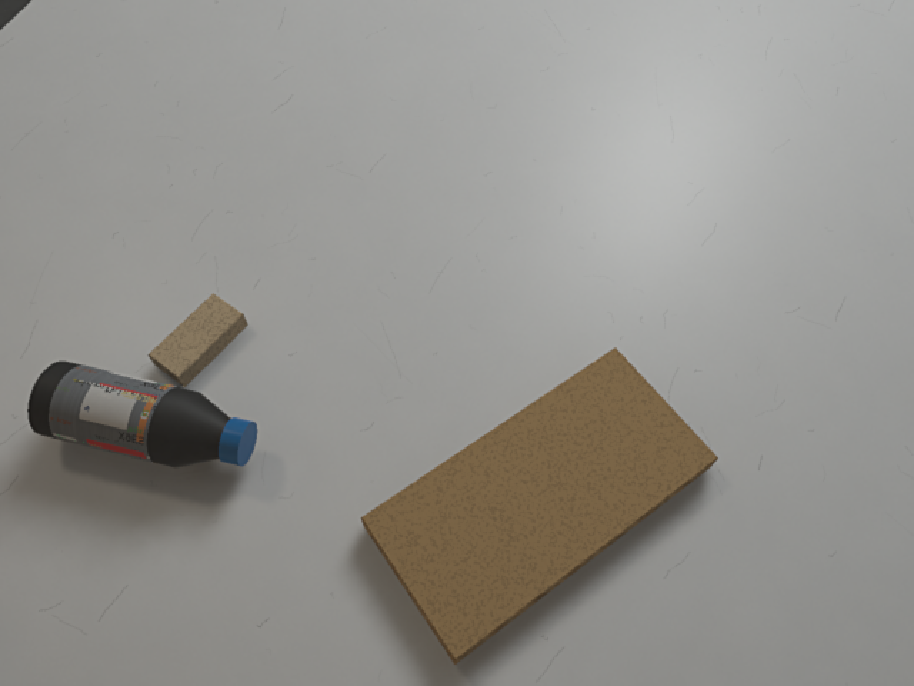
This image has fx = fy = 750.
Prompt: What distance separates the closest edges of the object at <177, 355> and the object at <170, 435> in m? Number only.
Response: 0.013

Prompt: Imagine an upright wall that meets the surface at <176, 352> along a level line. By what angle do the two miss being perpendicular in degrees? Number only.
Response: 0

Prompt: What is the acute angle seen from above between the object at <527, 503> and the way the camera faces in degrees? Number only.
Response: 53

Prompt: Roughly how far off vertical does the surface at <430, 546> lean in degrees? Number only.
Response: 90

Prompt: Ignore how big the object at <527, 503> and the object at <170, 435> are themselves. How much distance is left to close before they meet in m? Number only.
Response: 0.086

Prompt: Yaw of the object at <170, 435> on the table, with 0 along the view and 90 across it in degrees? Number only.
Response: 78

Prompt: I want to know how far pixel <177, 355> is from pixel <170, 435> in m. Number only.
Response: 0.081

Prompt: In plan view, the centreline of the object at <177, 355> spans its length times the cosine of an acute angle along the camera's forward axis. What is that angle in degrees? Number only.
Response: 35

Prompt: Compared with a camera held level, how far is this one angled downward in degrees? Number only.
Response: 60

